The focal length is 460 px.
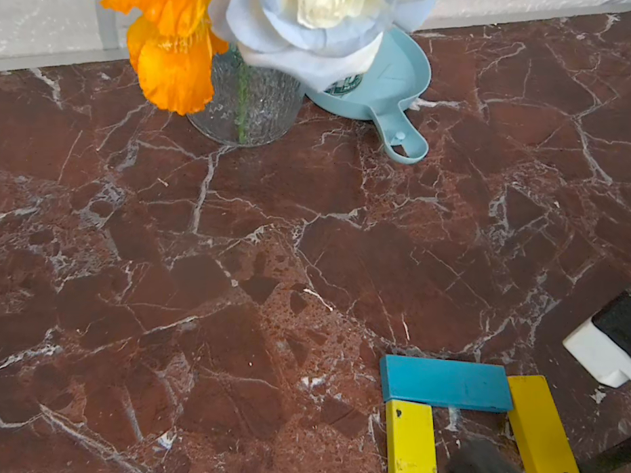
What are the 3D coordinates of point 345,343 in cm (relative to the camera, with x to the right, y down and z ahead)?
(1.9, 7.8, 37.5)

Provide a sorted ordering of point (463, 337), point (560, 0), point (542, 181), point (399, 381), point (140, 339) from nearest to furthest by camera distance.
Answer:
point (140, 339) → point (399, 381) → point (463, 337) → point (542, 181) → point (560, 0)

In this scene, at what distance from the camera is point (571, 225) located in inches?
19.04

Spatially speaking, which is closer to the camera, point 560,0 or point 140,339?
point 140,339

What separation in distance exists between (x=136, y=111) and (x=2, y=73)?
149 millimetres

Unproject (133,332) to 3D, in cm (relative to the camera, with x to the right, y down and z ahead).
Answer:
(-14.1, 6.9, 33.5)

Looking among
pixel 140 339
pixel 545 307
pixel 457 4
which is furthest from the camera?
pixel 457 4

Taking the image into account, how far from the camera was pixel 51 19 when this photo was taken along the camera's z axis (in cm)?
42.8

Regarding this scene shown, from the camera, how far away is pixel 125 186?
0.39m

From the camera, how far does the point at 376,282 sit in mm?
406

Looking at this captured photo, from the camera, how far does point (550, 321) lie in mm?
430

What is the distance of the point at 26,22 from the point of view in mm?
419

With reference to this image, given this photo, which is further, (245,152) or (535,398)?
(245,152)

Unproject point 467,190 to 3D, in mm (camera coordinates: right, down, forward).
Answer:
(140, -44, 476)

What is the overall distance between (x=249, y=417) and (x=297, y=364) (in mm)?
51

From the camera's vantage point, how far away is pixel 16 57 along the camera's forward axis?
42.0cm

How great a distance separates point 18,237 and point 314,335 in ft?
0.84

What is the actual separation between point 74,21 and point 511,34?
51.9 centimetres

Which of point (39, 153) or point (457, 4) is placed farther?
point (457, 4)

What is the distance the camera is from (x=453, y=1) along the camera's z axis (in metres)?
0.61

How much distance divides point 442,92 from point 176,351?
1.271 ft

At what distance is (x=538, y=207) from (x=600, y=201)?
0.07 meters

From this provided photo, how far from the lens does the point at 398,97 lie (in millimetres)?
499
